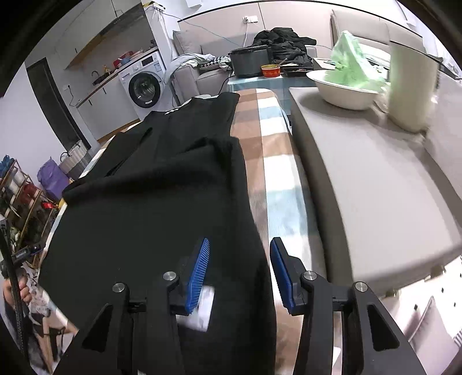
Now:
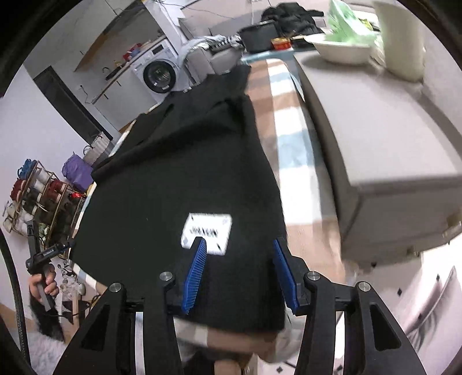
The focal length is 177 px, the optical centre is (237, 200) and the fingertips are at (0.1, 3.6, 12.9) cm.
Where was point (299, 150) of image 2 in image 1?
[292, 214]
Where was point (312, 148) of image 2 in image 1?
[306, 212]
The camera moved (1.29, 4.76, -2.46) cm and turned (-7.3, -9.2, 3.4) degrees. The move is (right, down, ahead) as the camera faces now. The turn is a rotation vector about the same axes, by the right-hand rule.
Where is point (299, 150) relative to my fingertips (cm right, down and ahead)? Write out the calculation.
Same point in image 1: (292, 214)
Lens distortion: too large to triangulate
Estimated depth ≈ 19.8 cm
Right of the camera ≈ 7.5 cm
Down from the camera ≈ -6.0 cm
Offset = (right, down, depth) − fingertips = (7.5, -6.0, 19.8) − (0.1, 3.6, 12.9) = (7.4, -9.6, 6.9) cm
If I closed now, would that point be between the fingertips? no
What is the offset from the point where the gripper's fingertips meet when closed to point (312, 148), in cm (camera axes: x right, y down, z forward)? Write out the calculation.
Same point in image 1: (306, 212)
Lens distortion: too large to triangulate
Estimated depth ≈ 19.2 cm
Right of the camera ≈ 8.9 cm
Down from the camera ≈ -6.2 cm
Offset = (right, down, depth) − fingertips = (8.9, -6.2, 19.2) − (0.1, 3.6, 12.9) = (8.8, -9.8, 6.3) cm
If I closed now, would that point be between the fingertips? no
